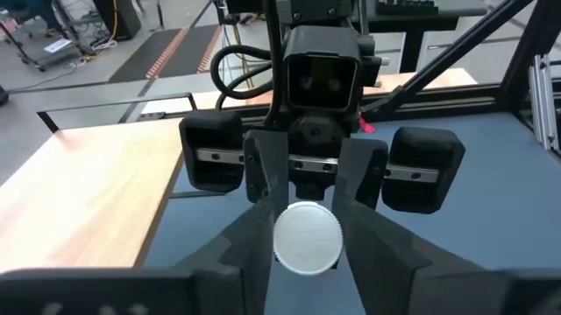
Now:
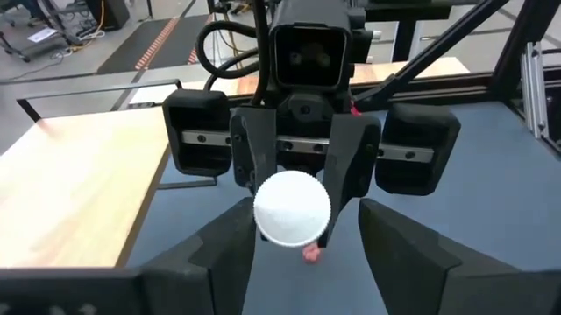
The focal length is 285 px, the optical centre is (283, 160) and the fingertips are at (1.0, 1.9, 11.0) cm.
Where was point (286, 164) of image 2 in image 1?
[296, 181]
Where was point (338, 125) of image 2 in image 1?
[347, 149]
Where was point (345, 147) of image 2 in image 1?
[354, 171]
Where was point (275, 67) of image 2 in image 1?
[287, 91]
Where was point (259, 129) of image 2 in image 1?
[272, 152]
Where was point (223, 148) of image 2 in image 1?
[236, 165]
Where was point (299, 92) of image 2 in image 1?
[310, 115]
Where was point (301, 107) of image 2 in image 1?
[311, 129]
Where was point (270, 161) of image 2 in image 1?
[282, 182]
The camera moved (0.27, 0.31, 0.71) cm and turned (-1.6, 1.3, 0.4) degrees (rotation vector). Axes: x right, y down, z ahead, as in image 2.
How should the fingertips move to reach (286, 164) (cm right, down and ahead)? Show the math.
Match in image 1: (296, 181)
Lens distortion: small
Without the rotation = (296, 181) rotated by (1.6, -1.3, -0.4) degrees = (290, 173)
Shift in y = 173 - 164 = 9 px, too small to triangulate
Depth ≈ 18.6 cm
Right of the camera = (x - centre x) · depth / focal length = (286 - 283) · 18.6 / 285 = 0.2 cm
Down from the camera = (y - centre y) · depth / focal length = (164 - 160) · 18.6 / 285 = 0.3 cm
From the fingertips = (right, down, depth) - fingertips = (0.2, 0.3, 18.6) - (1.0, 1.9, 11.0) = (-0.8, -1.6, 7.6) cm
Between the fingers? no
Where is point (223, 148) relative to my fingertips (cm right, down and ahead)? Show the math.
Match in image 1: (236, 165)
Lens distortion: small
Without the rotation = (236, 165) rotated by (1.6, -1.3, -0.4) degrees = (229, 157)
Shift in y = 157 - 148 = 9 px, too small to triangulate
Depth ≈ 19.2 cm
Right of the camera = (x - centre x) · depth / focal length = (223 - 283) · 19.2 / 285 = -4.0 cm
Down from the camera = (y - centre y) · depth / focal length = (148 - 160) · 19.2 / 285 = -0.8 cm
From the fingertips = (right, down, depth) - fingertips = (-4.0, -0.8, 19.2) - (1.0, 1.9, 11.0) = (-5.0, -2.7, 8.2) cm
Between the fingers? no
